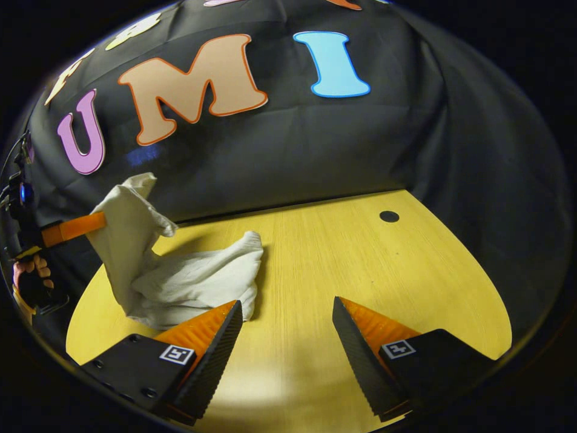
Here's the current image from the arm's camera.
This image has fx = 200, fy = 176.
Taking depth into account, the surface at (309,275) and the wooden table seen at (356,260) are 10.6 centimeters apart.
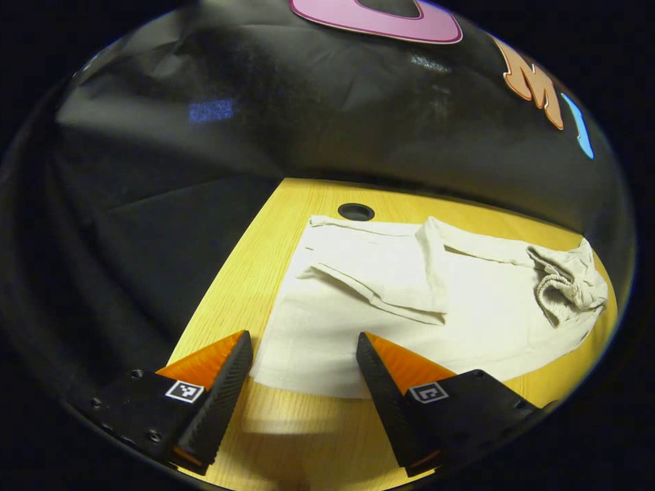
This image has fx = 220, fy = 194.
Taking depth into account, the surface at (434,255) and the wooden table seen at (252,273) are 20.0 centimeters apart.
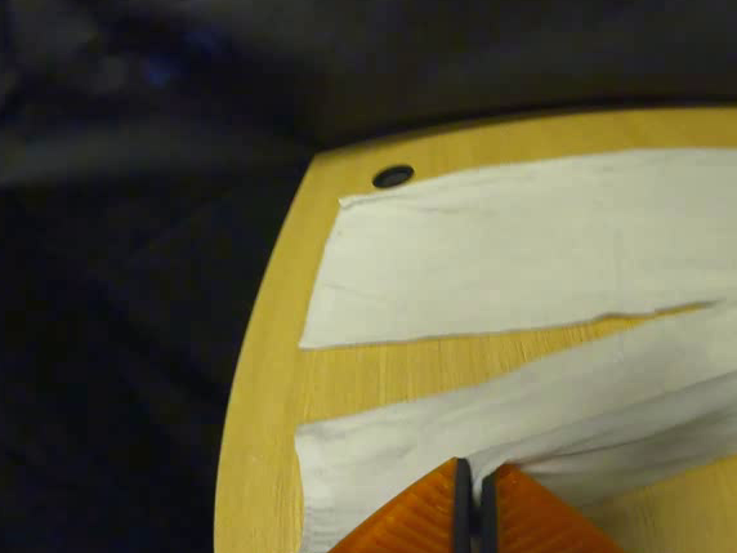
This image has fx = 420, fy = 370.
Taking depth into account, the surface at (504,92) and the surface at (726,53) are 37.9 centimeters apart.
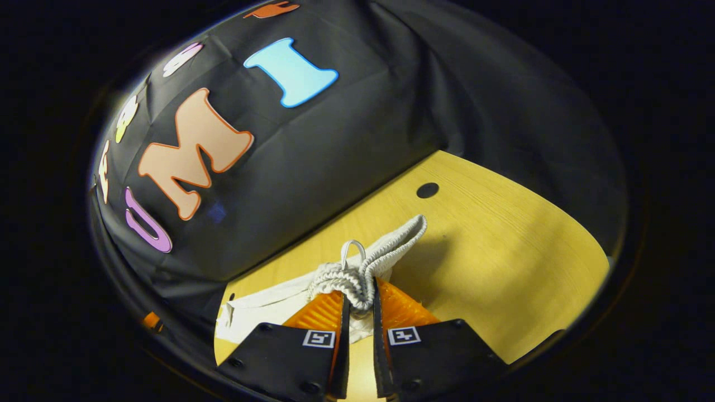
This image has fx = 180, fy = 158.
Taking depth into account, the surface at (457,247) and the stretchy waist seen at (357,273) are 19.2 centimeters apart.
